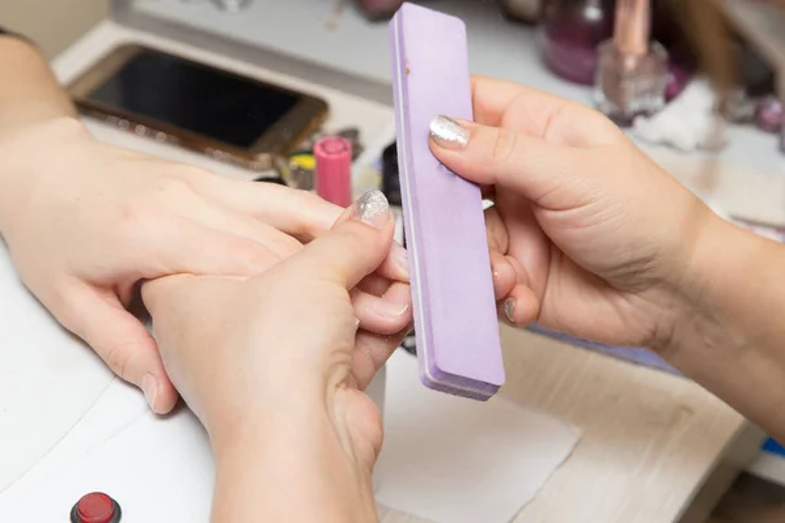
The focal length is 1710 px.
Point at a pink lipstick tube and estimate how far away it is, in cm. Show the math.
Location: (334, 170)
Edges: (331, 136), (338, 204)
Size in the image = sqrt((338 - 331)**2 + (204 - 136)**2) = 68 px
Actual size ~ 3.3 cm
Depth = focal length * actual size / size in the image = 1710 * 3.3 / 68 = 83.0 cm
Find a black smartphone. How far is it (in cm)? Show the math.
Location: (196, 105)
Edges: (73, 81), (314, 131)
Size in the image = sqrt((314 - 73)**2 + (131 - 81)**2) = 246 px
Actual size ~ 13.3 cm
Depth = focal length * actual size / size in the image = 1710 * 13.3 / 246 = 92.5 cm
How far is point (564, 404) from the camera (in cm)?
77.8
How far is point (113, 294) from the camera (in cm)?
67.9
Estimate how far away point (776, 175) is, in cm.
90.2
